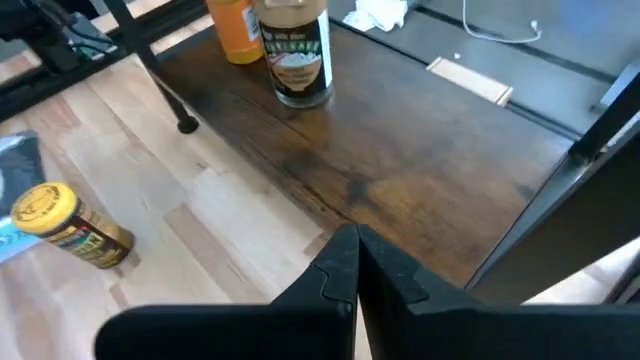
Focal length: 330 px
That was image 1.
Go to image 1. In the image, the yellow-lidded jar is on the left.
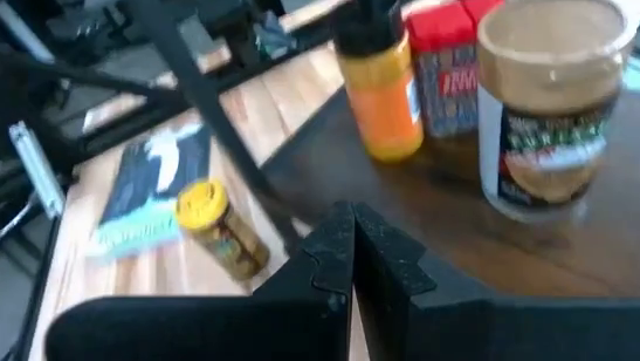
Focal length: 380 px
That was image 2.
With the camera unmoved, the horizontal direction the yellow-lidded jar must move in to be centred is right.
